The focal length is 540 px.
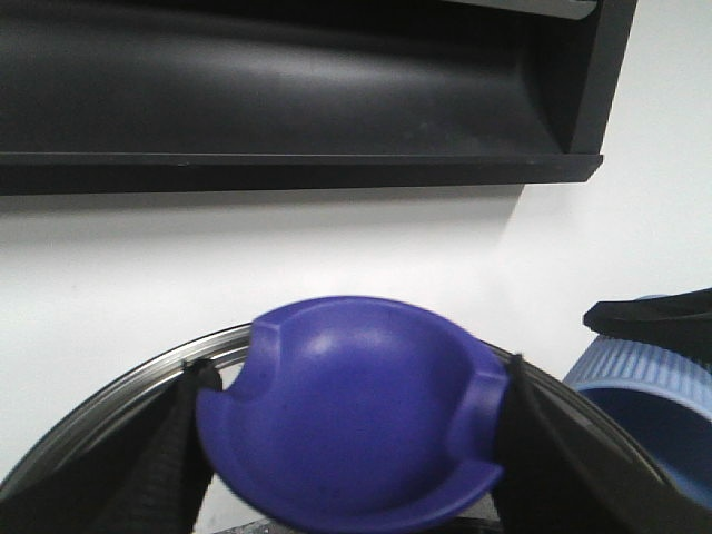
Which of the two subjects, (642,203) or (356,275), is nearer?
(356,275)

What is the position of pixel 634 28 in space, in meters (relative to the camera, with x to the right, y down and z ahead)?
(0.255, -0.197, 0.506)

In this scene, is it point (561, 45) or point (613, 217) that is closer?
point (561, 45)

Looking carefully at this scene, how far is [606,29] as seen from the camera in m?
0.40

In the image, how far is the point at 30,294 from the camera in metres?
0.35

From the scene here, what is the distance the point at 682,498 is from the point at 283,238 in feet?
1.21

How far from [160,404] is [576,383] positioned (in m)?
0.22

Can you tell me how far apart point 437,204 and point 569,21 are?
171 millimetres

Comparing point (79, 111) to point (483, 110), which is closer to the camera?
point (79, 111)

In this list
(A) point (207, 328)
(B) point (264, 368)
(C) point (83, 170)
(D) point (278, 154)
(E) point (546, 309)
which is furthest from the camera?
(E) point (546, 309)

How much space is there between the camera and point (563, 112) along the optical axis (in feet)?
1.41

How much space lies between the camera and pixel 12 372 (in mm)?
360

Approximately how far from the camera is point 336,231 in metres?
0.44

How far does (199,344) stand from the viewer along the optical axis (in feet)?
0.57

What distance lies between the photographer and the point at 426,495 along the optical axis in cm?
8.7

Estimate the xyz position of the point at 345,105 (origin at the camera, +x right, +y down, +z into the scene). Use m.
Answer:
(-0.008, -0.093, 0.371)

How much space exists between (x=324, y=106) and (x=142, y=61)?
0.370 ft

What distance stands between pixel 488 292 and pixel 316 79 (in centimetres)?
27.7

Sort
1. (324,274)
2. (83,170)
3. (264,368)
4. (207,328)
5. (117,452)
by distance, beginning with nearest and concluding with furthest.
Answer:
(117,452)
(264,368)
(83,170)
(207,328)
(324,274)

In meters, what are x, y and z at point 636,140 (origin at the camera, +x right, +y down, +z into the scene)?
(0.280, -0.102, 0.551)

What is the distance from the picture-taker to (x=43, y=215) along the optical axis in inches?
13.54

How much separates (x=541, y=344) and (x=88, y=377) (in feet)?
1.42

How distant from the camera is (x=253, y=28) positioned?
34.7cm
